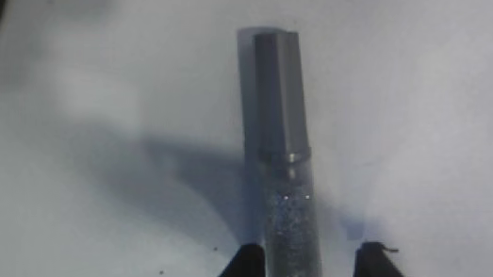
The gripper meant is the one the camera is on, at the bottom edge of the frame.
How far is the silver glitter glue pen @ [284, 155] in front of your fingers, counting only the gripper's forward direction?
9 mm.
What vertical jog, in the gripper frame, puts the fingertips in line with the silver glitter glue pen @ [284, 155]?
30 mm up.
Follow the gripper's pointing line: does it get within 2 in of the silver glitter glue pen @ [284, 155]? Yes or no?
yes
